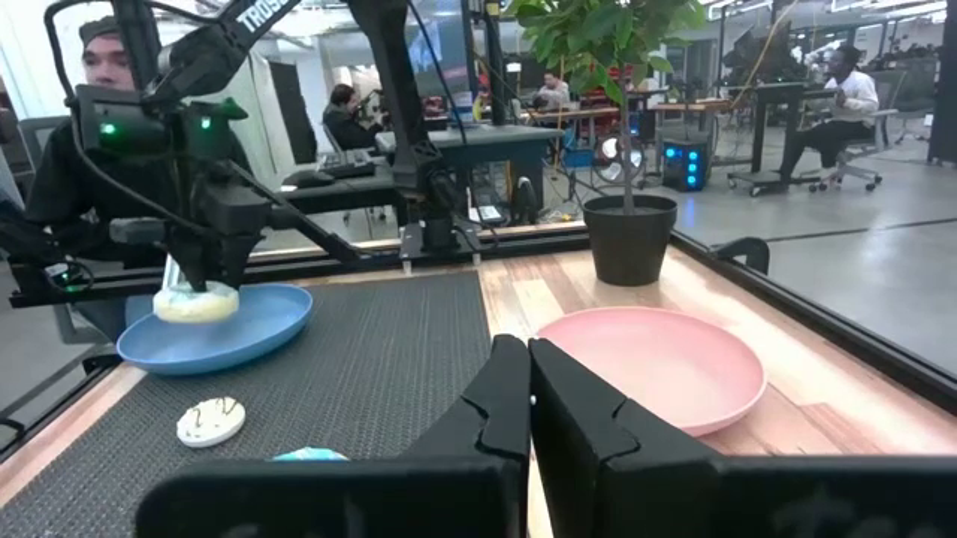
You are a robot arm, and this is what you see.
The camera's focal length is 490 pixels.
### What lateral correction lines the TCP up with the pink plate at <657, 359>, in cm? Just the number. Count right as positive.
15.1

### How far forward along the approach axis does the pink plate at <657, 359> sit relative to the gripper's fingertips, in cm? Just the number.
29.1

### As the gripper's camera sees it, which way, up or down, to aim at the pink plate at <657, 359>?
down

